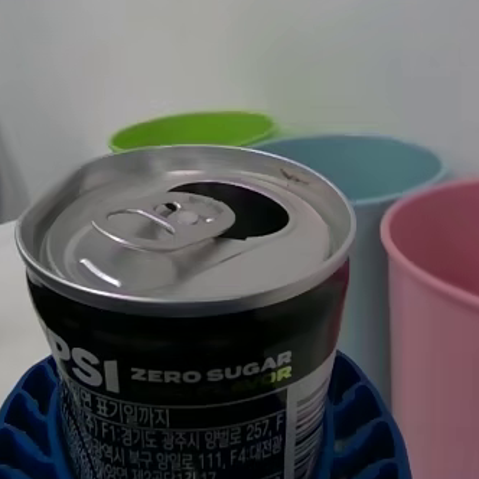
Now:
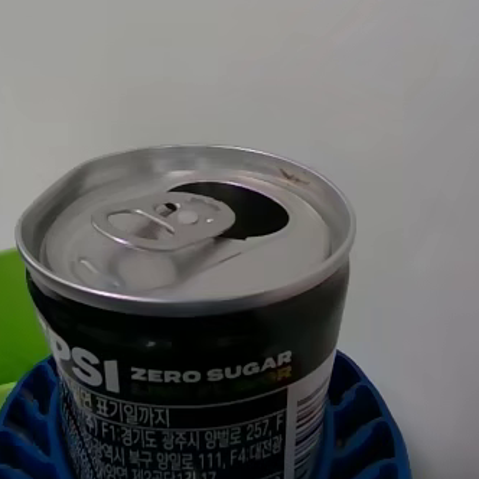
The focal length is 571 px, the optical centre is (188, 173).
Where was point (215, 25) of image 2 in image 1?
out of view
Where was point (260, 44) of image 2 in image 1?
out of view
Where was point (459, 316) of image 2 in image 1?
out of view
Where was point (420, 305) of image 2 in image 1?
[460, 72]
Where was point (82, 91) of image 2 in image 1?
[229, 3]
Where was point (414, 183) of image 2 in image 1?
out of view
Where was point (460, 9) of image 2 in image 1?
out of view
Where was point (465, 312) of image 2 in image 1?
out of view
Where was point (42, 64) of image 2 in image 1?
out of view
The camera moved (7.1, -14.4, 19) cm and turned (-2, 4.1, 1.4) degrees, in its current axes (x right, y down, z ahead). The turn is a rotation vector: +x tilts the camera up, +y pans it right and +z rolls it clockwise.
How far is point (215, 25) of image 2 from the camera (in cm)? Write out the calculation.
In image 1: out of view, so can't triangulate
Estimated depth ≈ 27.2 cm
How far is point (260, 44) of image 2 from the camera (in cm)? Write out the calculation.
In image 1: out of view, so can't triangulate
Estimated depth ≈ 25.2 cm
